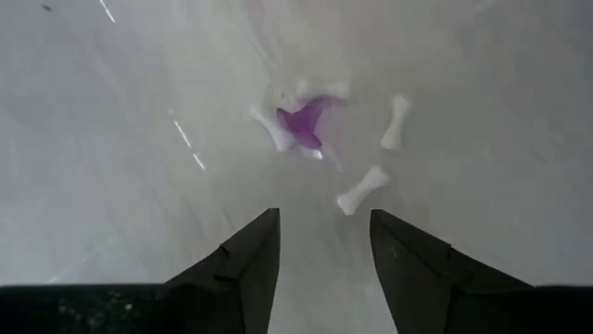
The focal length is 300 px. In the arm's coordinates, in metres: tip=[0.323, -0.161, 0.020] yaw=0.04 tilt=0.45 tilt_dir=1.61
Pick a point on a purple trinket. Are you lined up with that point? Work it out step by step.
Purple trinket: pixel (304, 122)
Spot straight below the gripper: (322, 218)
Error right in the image ≈ -0.007 m
Error up in the image ≈ 0.043 m
Image right, in the arm's axes = (cos(yaw), sin(yaw)) = (cos(0.04), sin(0.04)) = (0.999, 0.040)
Image up, in the arm's axes = (-sin(yaw), cos(yaw)) = (-0.040, 0.999)
Move = error right * image right + error up * image up = -0.007 * (0.999, 0.040) + 0.043 * (-0.040, 0.999) = (-0.009, 0.043) m
Target = tip + move = (0.323, -0.161) + (-0.009, 0.043) = (0.314, -0.118) m
Length of the move = sqrt((-0.009)^2 + 0.043^2) = 0.044 m
Lined up (within 0.02 m)? 0.044 >= 0.02, so no
